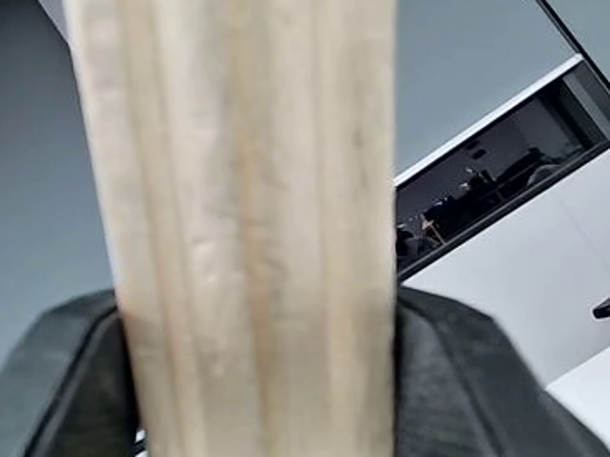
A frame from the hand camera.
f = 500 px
> what's the real distance the surface at x=122, y=142 to the surface at x=157, y=432
Answer in millimetres.
47 mm.
> How distant is the surface at x=193, y=57 from the surface at x=223, y=270 in millimetres?
29 mm.
> For this image, determine the depth of the surface at x=246, y=278. Answer in millimetres.
73 mm.
